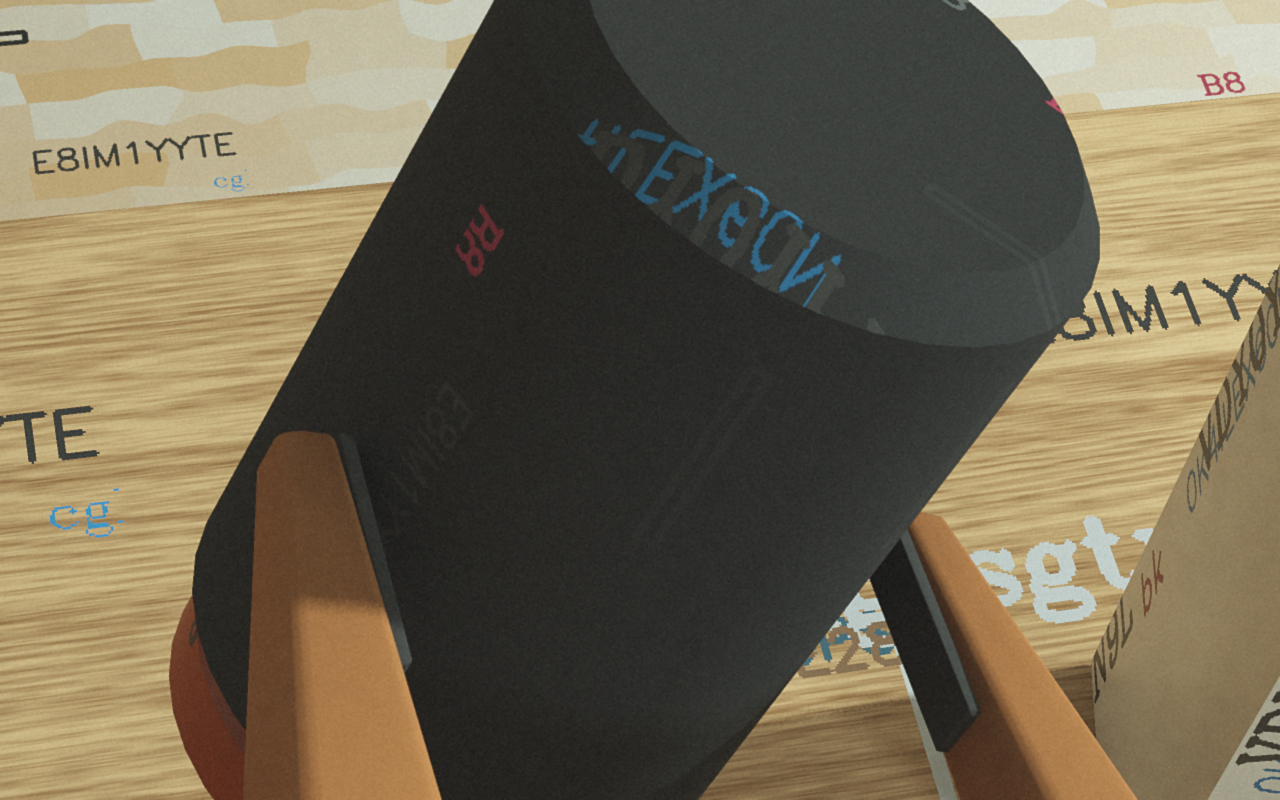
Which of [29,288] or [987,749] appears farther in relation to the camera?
[29,288]

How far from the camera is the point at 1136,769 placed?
1.837ft

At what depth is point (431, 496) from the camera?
0.364m

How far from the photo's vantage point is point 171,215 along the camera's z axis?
0.643 meters

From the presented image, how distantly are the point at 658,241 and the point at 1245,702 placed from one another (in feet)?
0.657

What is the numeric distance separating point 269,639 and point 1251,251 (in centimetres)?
37.9

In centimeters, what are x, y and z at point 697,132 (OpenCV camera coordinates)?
(0.6, -3.0, 33.4)

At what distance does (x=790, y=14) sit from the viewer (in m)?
0.362

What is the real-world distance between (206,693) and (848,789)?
0.202m

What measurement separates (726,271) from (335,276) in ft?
1.040

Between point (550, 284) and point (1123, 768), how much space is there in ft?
0.863

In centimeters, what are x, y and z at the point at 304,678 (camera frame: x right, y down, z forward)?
(-3.7, 3.1, 33.3)

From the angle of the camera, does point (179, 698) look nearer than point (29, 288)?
Yes

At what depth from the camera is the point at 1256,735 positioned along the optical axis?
19.36 inches

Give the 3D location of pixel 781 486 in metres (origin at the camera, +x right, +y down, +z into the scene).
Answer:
(0.017, 0.010, 0.351)

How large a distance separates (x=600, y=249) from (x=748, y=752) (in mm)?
263

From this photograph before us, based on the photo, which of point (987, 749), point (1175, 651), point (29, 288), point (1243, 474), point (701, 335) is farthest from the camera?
point (29, 288)

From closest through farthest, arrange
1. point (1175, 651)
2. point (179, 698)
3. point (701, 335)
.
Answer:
1. point (701, 335)
2. point (179, 698)
3. point (1175, 651)

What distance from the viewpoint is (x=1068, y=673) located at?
0.603 meters

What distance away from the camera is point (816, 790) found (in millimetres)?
581

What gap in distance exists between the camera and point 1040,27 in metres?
1.557

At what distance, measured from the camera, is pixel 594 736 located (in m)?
0.380
